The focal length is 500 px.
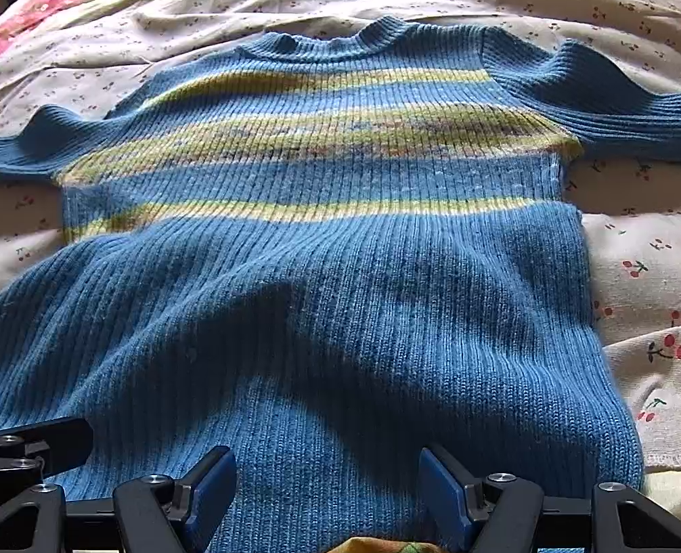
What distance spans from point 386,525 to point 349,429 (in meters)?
0.04

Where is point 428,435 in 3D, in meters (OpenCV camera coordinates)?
(0.031, 0.054, 0.165)

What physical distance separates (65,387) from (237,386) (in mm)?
99

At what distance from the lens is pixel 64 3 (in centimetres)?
92.8

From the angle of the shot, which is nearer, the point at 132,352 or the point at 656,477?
the point at 656,477

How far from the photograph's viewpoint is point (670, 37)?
1.278 ft

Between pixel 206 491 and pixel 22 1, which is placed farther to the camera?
pixel 22 1

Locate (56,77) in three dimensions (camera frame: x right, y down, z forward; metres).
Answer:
(-0.330, -0.245, 0.497)

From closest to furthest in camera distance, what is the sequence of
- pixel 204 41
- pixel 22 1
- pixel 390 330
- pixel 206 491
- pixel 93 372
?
pixel 206 491 < pixel 390 330 < pixel 93 372 < pixel 204 41 < pixel 22 1

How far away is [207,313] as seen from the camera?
0.20m

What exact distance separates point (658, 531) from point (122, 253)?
0.26 m

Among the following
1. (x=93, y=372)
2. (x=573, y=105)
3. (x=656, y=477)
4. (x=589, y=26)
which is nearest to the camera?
(x=656, y=477)

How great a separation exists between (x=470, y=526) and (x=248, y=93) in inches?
14.74

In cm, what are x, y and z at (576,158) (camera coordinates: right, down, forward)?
(15.2, -8.0, 29.7)

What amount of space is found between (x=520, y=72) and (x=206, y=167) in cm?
23.9

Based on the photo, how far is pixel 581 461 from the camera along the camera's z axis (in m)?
0.14

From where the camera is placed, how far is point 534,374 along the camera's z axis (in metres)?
0.17

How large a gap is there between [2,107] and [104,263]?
0.42 meters

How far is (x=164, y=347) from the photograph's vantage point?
19.9cm

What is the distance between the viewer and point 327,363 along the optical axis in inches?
7.22

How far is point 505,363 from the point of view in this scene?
0.17 meters

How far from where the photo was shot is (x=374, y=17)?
47.1 cm
